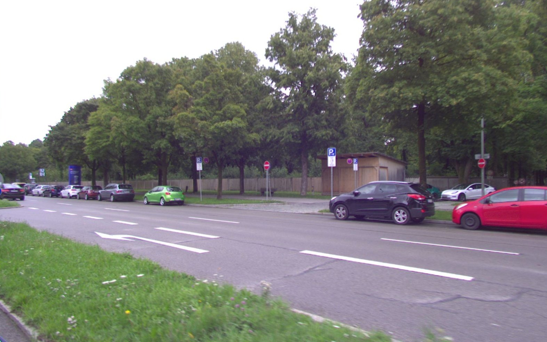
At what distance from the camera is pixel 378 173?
30510mm

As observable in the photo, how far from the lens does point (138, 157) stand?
38.6m

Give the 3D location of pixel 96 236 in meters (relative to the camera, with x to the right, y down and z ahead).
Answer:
(-4.89, 1.75, 9.63)

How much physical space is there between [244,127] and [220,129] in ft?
6.31

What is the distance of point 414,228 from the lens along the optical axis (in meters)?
11.9

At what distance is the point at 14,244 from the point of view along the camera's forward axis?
21.2 feet

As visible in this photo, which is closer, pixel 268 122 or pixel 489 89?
pixel 489 89

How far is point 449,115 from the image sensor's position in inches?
592

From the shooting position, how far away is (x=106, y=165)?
55488 millimetres

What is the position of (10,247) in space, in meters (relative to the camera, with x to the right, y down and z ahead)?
(-4.80, 1.35, 6.39)

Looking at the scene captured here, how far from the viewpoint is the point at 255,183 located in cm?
4917

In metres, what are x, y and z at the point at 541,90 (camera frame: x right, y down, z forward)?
(17.22, -5.03, 22.12)

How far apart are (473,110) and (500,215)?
18.5 ft

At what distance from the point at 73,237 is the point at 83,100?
39.8 metres

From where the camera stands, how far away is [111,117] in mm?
30074

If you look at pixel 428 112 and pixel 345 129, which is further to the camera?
pixel 345 129

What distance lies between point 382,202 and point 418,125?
194 inches

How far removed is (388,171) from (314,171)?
41.7 ft

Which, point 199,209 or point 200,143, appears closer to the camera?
point 199,209

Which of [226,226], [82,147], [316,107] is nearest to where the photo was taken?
[226,226]

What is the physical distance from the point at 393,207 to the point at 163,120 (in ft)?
71.3

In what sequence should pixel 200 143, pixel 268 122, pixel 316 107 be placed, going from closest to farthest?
pixel 200 143, pixel 316 107, pixel 268 122

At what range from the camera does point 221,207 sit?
2421cm
